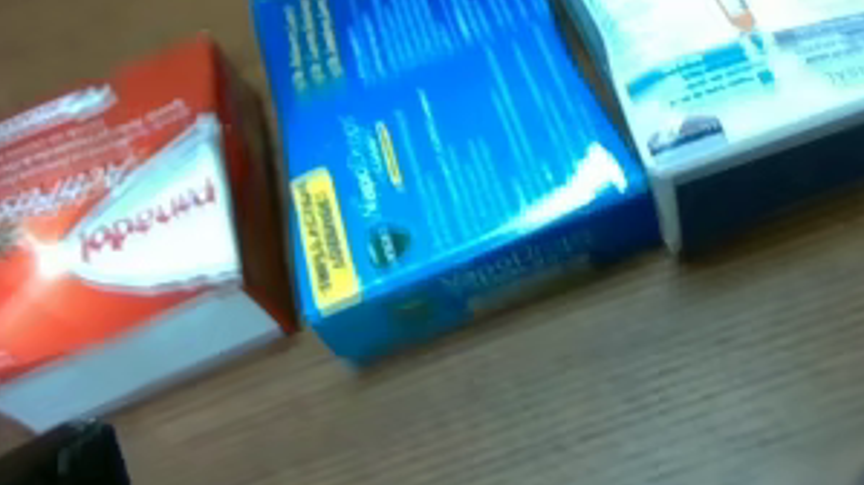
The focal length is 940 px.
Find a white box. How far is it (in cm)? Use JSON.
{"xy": [787, 44], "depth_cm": 20.6}
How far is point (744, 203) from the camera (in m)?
0.218
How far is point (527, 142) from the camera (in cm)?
21.9
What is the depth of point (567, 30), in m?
0.265
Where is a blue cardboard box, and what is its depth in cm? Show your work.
Location: (466, 177)
Edges: (290, 184), (576, 74)
Apparent size = √((576 − 290)² + (184 − 74)²) = 306 px
Physical size ≈ 7.4 cm
Depth = focal length × physical size ÷ apparent size = 940 × 7.4 ÷ 306 = 22.7 cm
